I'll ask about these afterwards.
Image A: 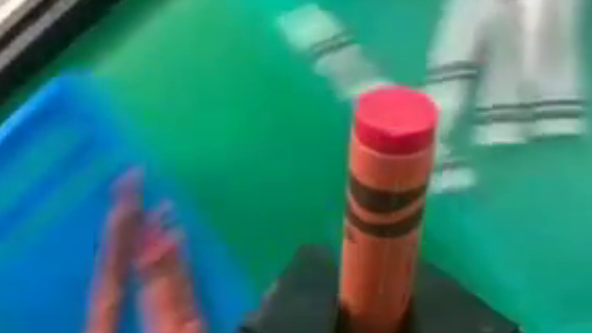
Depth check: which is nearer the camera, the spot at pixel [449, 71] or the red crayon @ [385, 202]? red crayon @ [385, 202]
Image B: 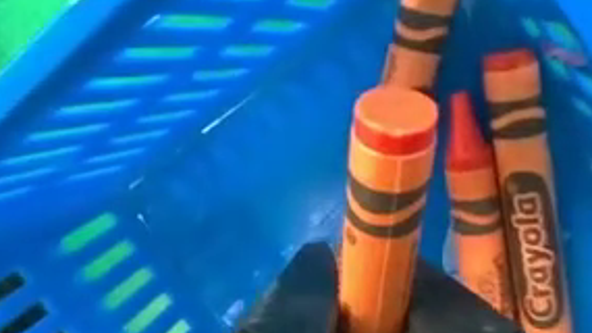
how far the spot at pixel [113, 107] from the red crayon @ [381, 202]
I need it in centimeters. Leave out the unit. 5.0
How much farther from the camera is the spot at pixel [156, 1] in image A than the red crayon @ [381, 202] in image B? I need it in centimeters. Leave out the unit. 21.3
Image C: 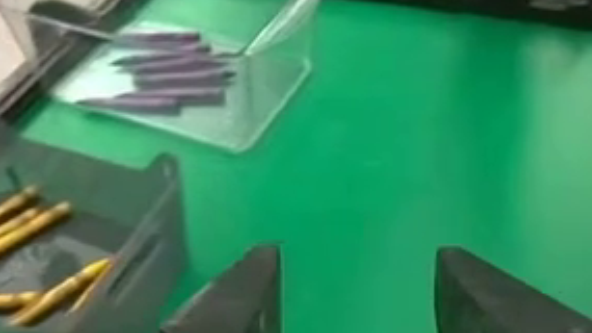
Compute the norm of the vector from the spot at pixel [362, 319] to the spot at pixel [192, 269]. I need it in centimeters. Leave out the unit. 11.9
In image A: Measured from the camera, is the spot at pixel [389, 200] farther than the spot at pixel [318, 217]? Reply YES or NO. NO
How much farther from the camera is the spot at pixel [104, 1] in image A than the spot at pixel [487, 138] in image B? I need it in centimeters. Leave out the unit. 16.7
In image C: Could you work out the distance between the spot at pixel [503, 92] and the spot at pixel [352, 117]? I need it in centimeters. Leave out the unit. 13.0
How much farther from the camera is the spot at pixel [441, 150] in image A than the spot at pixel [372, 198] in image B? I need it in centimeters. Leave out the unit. 16.7
